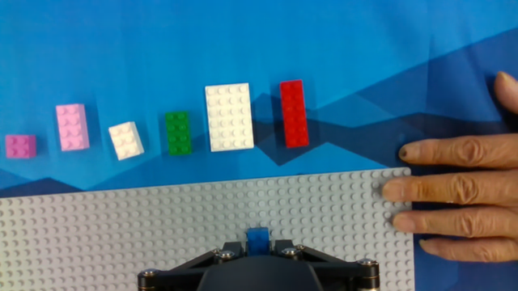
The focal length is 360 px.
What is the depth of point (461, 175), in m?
0.239
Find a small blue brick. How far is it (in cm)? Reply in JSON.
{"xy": [258, 238], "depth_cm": 27.2}
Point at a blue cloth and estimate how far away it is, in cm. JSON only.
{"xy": [162, 48], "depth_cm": 27.0}
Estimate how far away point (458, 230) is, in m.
0.242
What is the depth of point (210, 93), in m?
0.270
